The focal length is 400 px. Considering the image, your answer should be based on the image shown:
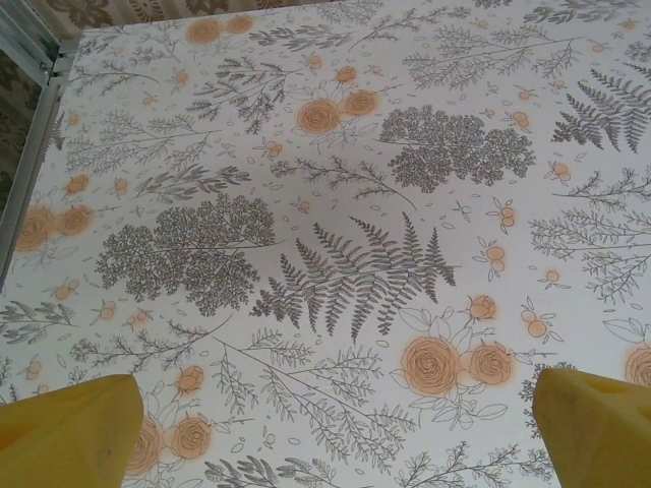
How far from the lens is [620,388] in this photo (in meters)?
0.077

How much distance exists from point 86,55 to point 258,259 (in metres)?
0.332

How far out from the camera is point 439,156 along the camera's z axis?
34.1 cm

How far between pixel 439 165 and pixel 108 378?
30.6 centimetres

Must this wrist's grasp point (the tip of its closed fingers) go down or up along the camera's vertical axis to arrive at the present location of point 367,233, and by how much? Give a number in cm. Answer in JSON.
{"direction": "up", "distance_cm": 4.4}

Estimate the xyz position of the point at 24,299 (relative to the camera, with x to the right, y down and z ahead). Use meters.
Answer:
(-0.258, 0.047, 0.333)

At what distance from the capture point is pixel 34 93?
1.587 feet

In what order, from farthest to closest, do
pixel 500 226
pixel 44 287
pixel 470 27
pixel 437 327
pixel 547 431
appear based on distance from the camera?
pixel 470 27, pixel 44 287, pixel 500 226, pixel 437 327, pixel 547 431

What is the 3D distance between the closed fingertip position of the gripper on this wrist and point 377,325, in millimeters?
203

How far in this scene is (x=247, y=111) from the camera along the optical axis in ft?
1.257

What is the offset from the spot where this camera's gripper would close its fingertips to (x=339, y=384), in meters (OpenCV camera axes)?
(0.005, 0.065, 0.186)

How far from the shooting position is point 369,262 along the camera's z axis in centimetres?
31.2

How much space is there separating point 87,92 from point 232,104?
0.167 metres

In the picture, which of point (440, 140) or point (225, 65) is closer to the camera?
point (440, 140)

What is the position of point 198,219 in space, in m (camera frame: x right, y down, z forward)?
(-0.113, -0.022, 0.344)

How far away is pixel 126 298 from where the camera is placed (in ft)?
1.060

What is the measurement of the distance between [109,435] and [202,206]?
283mm

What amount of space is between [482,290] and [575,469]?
224 millimetres

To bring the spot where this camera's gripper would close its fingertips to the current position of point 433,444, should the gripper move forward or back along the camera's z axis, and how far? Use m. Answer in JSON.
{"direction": "forward", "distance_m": 0.166}

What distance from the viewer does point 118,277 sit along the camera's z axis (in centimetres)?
33.1

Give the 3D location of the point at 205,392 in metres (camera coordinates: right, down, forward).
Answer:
(-0.090, 0.108, 0.288)

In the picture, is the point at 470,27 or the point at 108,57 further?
the point at 108,57

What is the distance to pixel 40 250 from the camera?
35.0cm

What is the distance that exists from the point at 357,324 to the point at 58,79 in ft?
1.448

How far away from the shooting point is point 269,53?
41.0 centimetres

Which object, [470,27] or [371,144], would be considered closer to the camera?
[371,144]

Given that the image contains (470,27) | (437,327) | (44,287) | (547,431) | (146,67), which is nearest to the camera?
(547,431)
